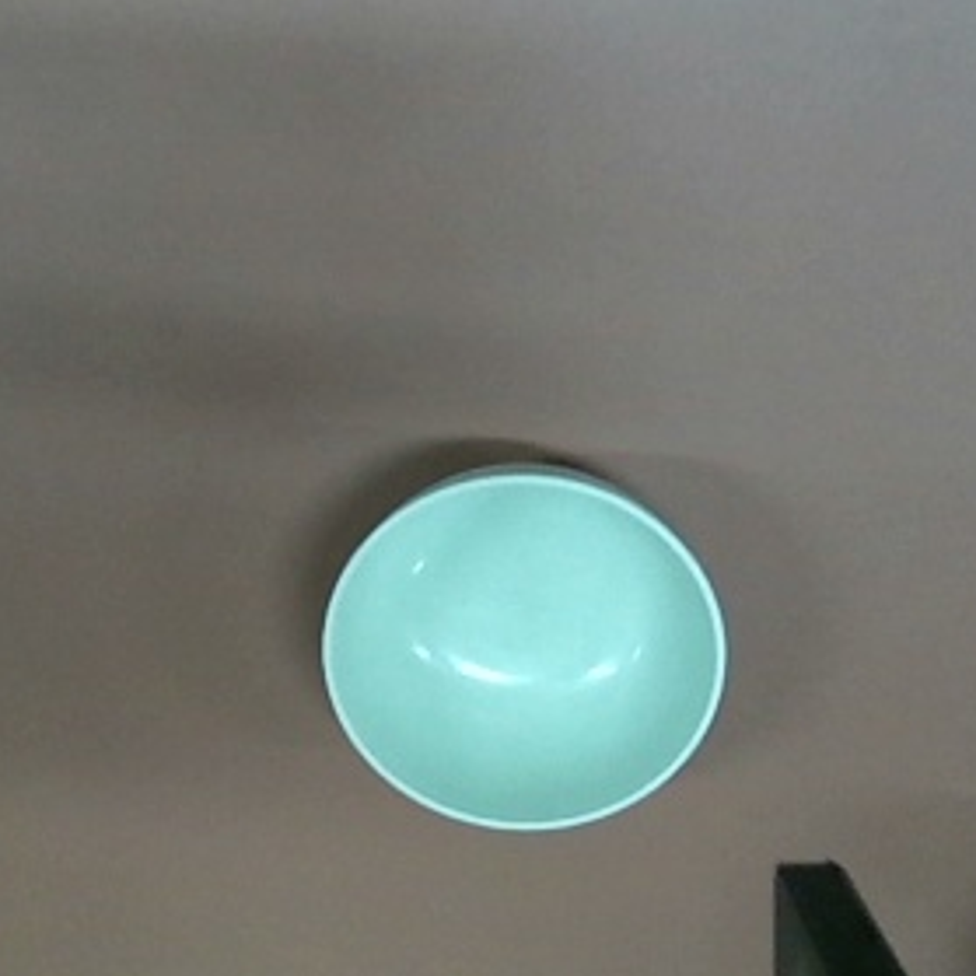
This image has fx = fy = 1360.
The green bowl at (519, 638) measures 134 millimeters across.
